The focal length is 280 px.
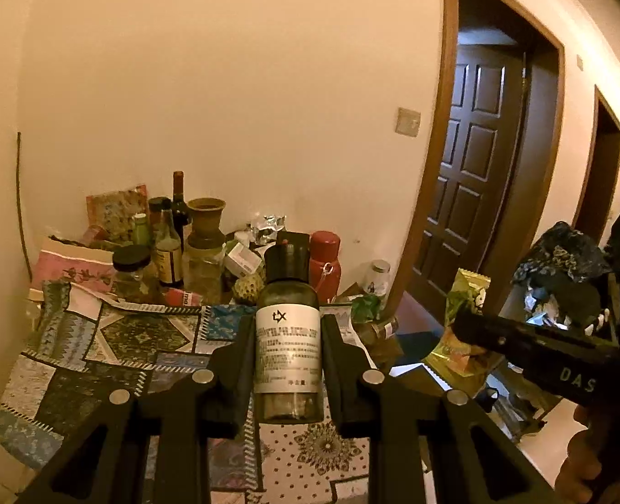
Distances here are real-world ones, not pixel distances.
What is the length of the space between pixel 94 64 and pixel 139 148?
34.5 centimetres

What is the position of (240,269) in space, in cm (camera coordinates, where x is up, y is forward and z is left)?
(-4.4, 69.3, 17.6)

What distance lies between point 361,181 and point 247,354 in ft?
2.76

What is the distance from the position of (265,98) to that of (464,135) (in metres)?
1.39

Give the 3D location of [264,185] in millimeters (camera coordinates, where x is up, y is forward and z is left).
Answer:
(200, 819, 135)

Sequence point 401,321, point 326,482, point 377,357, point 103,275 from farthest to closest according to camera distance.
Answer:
point 401,321
point 377,357
point 103,275
point 326,482

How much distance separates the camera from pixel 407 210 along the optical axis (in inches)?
37.51

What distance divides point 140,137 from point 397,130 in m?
0.79

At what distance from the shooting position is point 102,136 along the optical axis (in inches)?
24.64

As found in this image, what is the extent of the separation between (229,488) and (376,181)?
34.81 inches

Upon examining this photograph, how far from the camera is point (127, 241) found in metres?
0.71

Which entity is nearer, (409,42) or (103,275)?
(103,275)

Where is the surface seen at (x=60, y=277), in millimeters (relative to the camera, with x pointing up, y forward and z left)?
(-61, 460, 583)

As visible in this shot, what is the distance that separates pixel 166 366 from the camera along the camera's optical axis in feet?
1.44

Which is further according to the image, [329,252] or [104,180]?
[104,180]

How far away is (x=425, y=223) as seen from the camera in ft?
3.22

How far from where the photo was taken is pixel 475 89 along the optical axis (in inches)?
50.96

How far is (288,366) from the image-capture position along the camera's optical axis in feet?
0.31

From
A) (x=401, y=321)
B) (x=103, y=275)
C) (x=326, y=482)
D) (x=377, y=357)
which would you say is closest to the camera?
(x=326, y=482)

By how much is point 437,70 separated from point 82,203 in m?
1.28

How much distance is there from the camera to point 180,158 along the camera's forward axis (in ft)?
2.38

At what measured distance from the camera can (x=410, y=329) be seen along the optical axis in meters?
1.73
